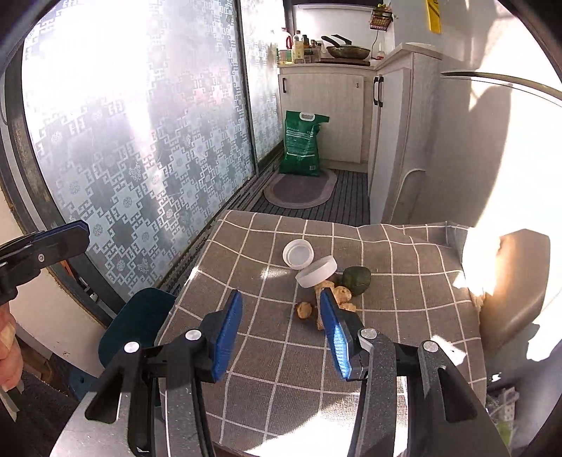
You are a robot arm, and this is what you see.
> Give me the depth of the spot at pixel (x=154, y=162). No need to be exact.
49 cm
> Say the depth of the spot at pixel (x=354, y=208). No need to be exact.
104 cm
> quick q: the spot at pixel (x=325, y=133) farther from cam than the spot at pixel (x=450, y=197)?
yes
